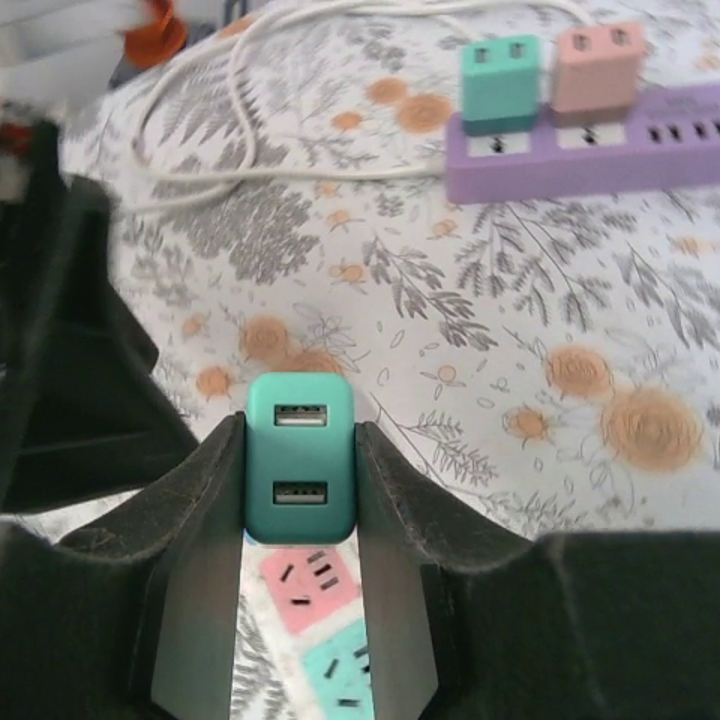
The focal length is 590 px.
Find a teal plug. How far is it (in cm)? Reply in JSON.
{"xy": [300, 419], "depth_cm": 13.9}
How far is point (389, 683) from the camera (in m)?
0.081
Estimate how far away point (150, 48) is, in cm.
58.9
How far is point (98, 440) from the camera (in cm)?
19.3
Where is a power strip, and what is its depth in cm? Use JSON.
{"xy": [684, 135], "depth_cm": 31.5}
